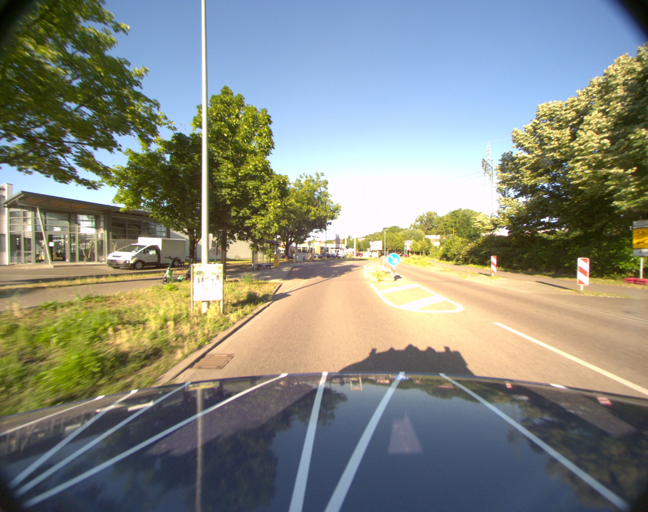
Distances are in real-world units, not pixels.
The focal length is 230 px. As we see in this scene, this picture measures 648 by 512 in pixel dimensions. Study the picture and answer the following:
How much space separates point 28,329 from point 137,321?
174 cm

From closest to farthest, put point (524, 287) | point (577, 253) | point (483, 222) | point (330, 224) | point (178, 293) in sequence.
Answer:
point (178, 293) → point (524, 287) → point (577, 253) → point (483, 222) → point (330, 224)

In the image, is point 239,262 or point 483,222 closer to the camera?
point 483,222

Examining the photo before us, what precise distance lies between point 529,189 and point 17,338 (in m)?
25.5

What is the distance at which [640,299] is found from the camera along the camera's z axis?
297 inches

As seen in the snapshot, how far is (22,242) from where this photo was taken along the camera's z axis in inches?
660

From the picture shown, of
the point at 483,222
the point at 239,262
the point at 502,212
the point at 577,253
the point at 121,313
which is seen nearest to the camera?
the point at 121,313

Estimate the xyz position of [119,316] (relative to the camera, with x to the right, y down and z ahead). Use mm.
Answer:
(-4951, 1394, 5471)

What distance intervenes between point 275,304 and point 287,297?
1.14m

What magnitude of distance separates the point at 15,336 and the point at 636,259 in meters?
21.1

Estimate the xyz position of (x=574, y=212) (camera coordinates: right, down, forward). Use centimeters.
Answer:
(1561, -287, 1424)

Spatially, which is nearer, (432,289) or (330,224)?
(432,289)

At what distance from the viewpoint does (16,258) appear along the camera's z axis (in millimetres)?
17302

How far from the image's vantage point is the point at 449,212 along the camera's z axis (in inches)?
2609

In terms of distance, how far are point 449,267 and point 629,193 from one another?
14.5 m

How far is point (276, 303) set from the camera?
314 inches

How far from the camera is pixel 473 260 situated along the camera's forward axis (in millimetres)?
25529

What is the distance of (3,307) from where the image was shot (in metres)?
5.82

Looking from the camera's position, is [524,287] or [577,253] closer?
[524,287]

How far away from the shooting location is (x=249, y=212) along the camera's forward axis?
351 inches

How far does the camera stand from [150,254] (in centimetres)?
1738

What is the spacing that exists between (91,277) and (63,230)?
9.65 metres

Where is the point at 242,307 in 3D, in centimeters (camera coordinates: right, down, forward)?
(-246, 146, 673)
